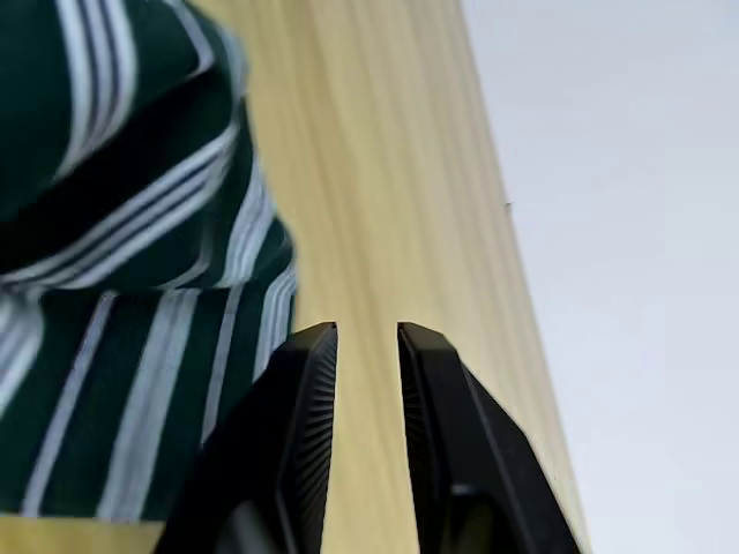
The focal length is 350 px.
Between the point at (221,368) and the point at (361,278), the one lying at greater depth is the point at (361,278).
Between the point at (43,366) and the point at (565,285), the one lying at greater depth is the point at (565,285).
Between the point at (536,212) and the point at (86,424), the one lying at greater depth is the point at (536,212).
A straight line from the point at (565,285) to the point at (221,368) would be 54.9 cm long.
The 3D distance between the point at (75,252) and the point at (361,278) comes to 15.6 cm.
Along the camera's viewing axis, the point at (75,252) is 9.0 cm out.
